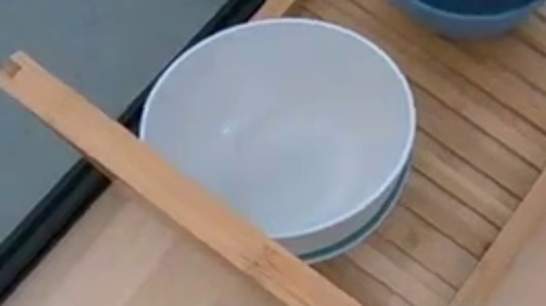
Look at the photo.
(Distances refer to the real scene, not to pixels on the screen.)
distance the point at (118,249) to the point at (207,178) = 117 millimetres.
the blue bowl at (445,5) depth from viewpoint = 446 millimetres.
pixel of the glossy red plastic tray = Can't see any glossy red plastic tray.
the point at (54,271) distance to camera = 493 millimetres.
